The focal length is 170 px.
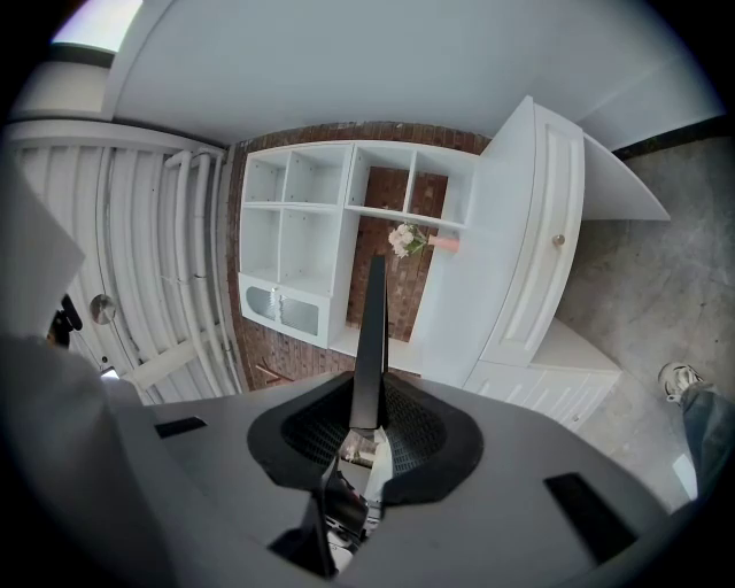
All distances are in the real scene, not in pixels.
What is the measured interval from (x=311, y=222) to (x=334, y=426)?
1095 millimetres

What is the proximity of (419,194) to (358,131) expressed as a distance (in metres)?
0.566

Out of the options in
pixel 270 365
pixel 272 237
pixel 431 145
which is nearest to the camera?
pixel 431 145

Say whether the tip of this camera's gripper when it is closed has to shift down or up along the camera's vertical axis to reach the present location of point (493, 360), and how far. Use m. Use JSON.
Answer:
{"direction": "down", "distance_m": 0.118}

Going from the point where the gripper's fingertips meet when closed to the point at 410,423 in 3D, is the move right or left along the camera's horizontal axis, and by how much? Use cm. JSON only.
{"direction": "right", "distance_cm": 2.7}

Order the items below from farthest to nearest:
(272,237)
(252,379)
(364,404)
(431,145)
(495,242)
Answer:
(252,379) > (272,237) > (431,145) > (495,242) > (364,404)

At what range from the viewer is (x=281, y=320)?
3.117 feet

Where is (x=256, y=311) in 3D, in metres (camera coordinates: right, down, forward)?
(-0.715, 0.145, 0.993)

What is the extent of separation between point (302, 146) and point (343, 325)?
1.044 metres

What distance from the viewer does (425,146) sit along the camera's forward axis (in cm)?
55.6

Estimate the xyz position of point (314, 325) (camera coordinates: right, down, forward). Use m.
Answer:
(-0.294, 0.196, 0.897)

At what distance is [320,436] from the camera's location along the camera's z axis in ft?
0.227

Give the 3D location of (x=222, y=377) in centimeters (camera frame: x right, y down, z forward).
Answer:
(-166.0, 99.9, 150.0)

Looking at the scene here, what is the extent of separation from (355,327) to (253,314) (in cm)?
69.4

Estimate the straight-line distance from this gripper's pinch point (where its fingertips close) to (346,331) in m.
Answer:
1.014

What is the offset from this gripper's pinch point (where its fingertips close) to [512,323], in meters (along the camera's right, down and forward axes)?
(0.325, 0.023, 0.212)

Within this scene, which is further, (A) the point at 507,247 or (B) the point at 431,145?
(B) the point at 431,145

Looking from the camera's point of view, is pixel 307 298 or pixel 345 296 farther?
pixel 345 296

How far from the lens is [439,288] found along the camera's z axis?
0.918 metres

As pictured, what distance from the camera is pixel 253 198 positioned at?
0.857m

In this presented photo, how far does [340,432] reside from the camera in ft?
0.282

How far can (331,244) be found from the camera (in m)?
1.013

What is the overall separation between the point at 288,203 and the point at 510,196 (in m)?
0.869

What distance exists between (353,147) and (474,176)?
0.509 m

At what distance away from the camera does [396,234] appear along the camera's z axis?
697 mm

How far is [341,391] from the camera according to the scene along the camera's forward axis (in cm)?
8.7

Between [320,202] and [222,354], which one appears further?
[222,354]
